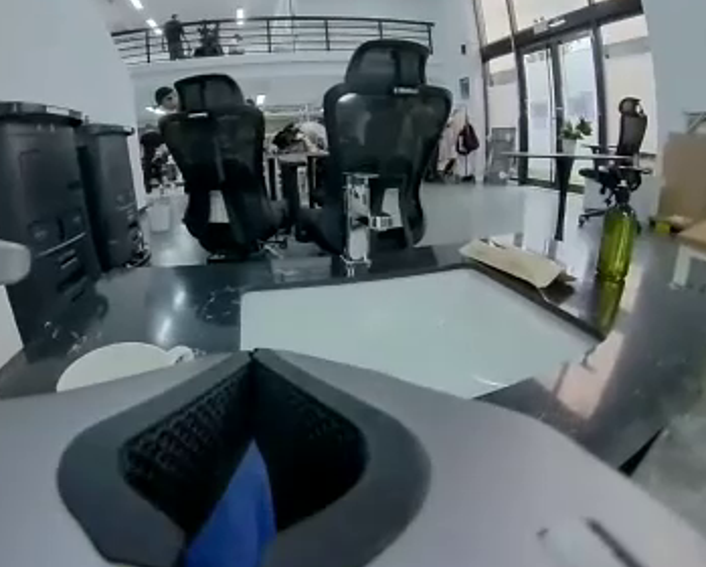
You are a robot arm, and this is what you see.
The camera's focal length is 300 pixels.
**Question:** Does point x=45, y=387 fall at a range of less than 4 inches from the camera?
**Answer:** no

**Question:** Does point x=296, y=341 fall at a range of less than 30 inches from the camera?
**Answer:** yes

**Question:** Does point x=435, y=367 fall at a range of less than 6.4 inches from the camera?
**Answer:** no

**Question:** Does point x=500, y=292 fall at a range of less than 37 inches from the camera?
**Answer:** yes

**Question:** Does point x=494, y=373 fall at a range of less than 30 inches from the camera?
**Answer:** yes

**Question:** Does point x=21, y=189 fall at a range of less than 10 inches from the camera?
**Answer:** no

